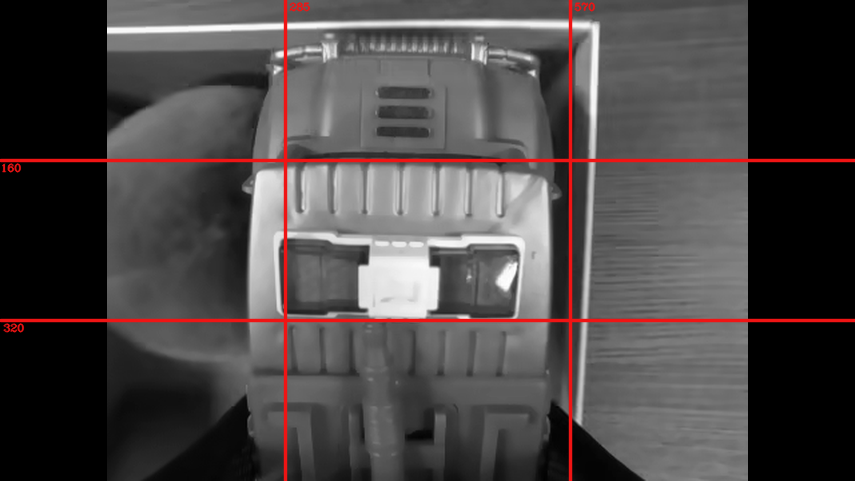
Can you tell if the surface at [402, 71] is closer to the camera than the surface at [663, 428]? Yep.
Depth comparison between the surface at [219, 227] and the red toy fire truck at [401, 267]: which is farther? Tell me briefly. The surface at [219, 227], I'd say.
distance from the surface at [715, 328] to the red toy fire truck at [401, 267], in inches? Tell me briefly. Looks like 7.5 in.
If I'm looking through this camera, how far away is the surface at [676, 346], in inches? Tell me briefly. 7.8 in.
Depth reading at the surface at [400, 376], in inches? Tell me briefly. Maybe 2.5 in.
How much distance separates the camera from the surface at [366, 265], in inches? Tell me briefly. Around 2.4 in.
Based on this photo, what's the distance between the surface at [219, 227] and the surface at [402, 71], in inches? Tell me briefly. Approximately 3.0 in.
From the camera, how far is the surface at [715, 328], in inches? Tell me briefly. 7.7 in or so.
